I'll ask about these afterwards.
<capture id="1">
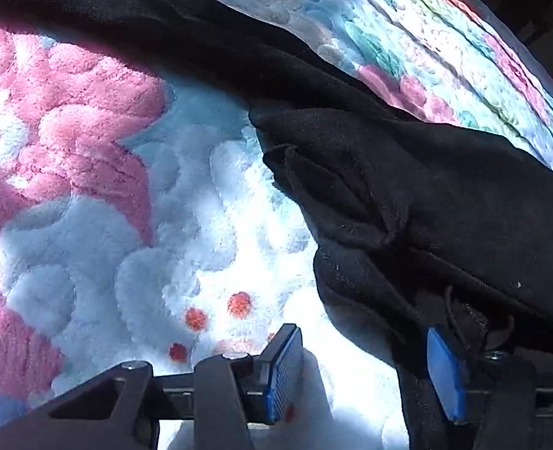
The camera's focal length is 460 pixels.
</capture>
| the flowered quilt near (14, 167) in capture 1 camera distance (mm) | 137 |
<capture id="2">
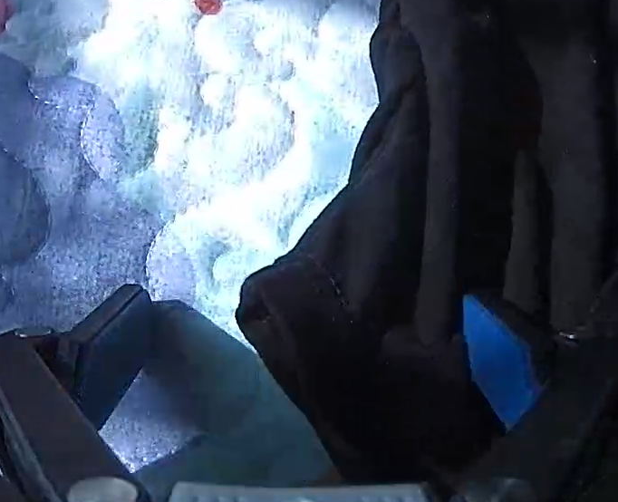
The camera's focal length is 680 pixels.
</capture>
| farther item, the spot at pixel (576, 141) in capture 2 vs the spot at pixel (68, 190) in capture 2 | spot at pixel (576, 141) in capture 2 |
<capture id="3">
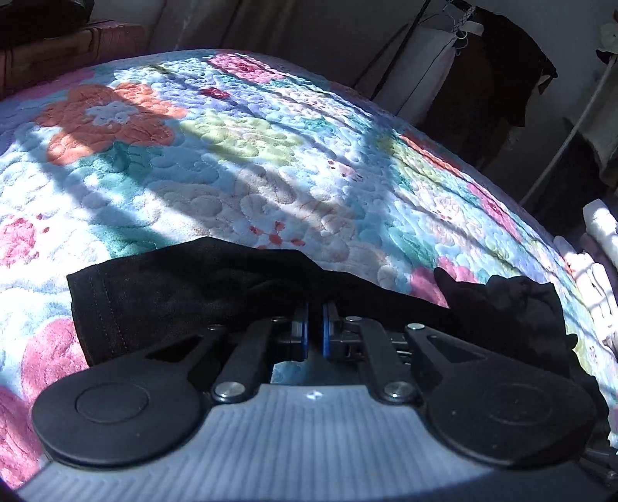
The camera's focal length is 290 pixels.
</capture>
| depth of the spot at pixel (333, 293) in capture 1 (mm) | 173 |
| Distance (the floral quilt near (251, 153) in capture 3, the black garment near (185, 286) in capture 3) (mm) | 163 |
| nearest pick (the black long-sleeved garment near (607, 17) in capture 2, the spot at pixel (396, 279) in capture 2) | spot at pixel (396, 279) in capture 2 |
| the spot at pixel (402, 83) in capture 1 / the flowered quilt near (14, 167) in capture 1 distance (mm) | 275 |
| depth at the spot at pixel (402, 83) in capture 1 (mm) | 326 |
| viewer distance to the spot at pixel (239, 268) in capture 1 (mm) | 168 |
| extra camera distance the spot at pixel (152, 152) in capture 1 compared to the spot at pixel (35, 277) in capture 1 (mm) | 43 |
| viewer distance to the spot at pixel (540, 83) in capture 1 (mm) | 659 |
